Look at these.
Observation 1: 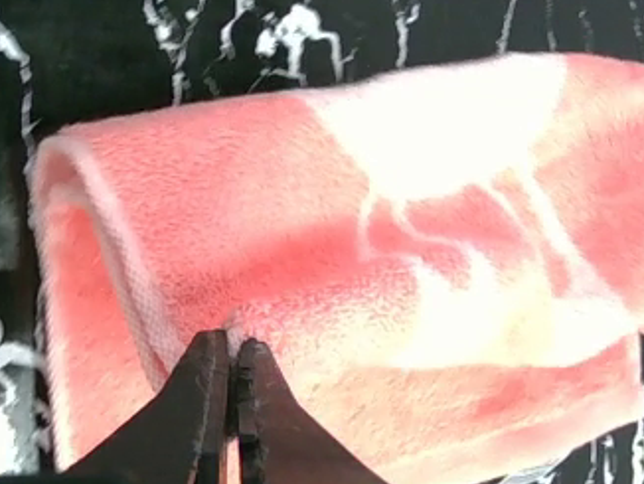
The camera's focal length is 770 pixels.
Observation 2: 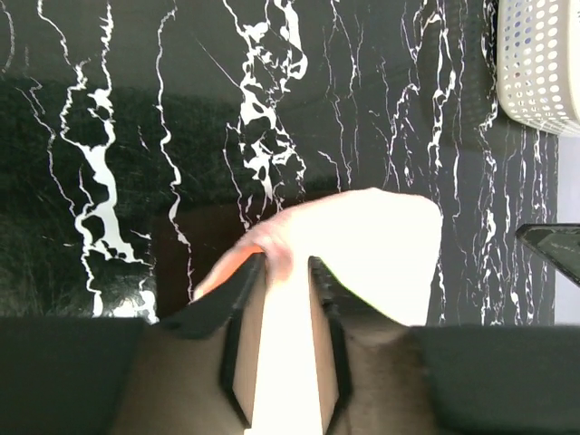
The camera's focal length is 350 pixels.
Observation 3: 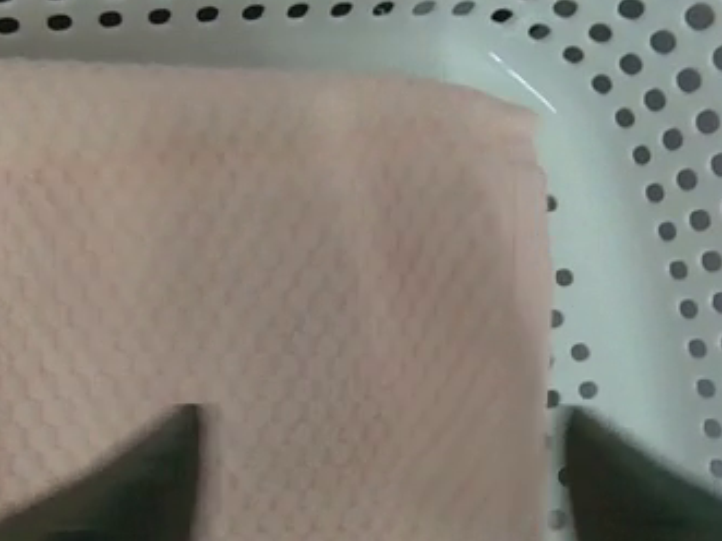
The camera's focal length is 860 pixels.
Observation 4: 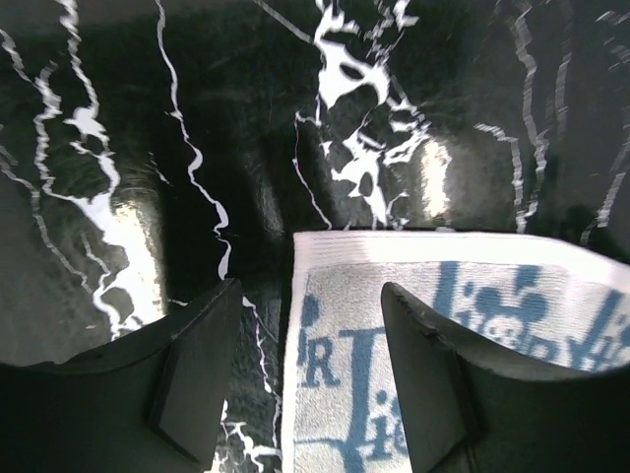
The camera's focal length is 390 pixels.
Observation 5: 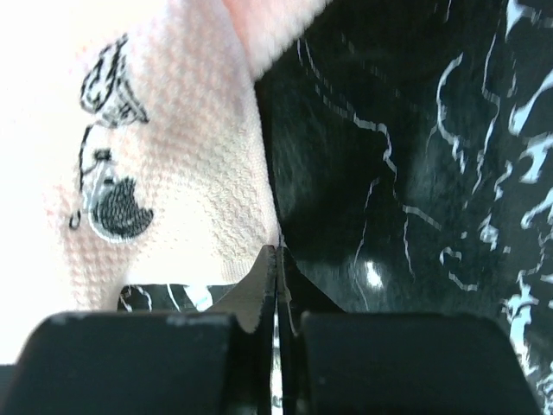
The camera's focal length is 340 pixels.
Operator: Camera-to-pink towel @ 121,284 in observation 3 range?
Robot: The distance from the camera to the pink towel @ 121,284 in observation 3 is 0.185 m.
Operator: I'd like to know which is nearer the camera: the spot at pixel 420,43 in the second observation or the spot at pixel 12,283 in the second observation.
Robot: Between the spot at pixel 420,43 in the second observation and the spot at pixel 12,283 in the second observation, the one more in the foreground is the spot at pixel 12,283 in the second observation.
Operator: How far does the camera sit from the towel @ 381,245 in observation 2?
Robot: The picture puts the towel @ 381,245 in observation 2 at a depth of 0.297 m.
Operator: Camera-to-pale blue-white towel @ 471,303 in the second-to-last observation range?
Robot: The camera is separated from the pale blue-white towel @ 471,303 in the second-to-last observation by 0.183 m.
